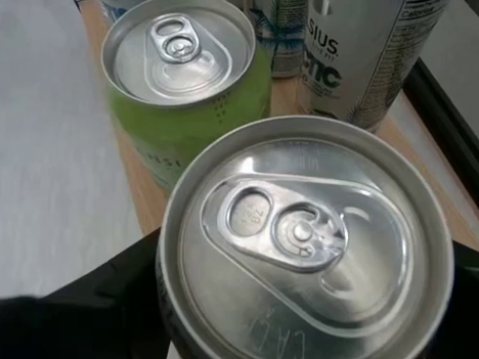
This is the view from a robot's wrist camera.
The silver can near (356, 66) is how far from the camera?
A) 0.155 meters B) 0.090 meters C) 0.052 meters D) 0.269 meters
A)
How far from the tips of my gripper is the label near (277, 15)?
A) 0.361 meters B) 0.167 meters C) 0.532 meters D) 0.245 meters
B)
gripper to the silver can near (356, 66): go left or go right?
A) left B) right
B)
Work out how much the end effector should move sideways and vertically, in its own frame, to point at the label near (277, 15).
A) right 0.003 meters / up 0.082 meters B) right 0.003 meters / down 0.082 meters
A)
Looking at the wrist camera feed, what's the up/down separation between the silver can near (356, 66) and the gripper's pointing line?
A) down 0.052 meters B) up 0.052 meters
B)
